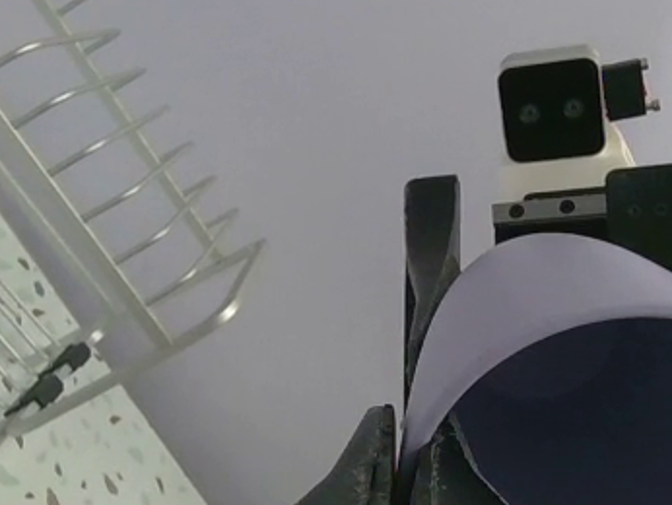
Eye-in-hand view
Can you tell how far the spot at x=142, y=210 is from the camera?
79.7 cm or so.
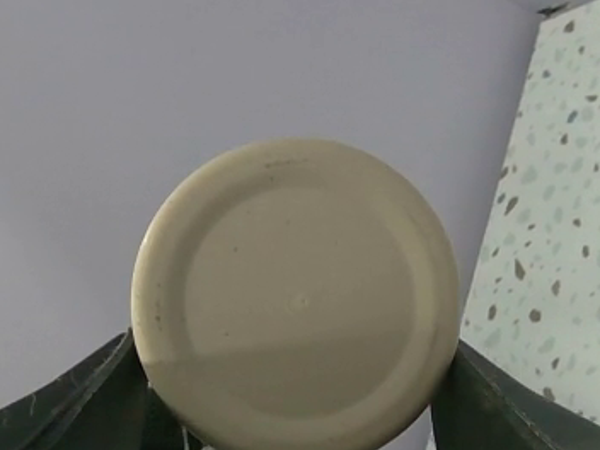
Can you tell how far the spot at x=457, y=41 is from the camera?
87.9 cm or so.
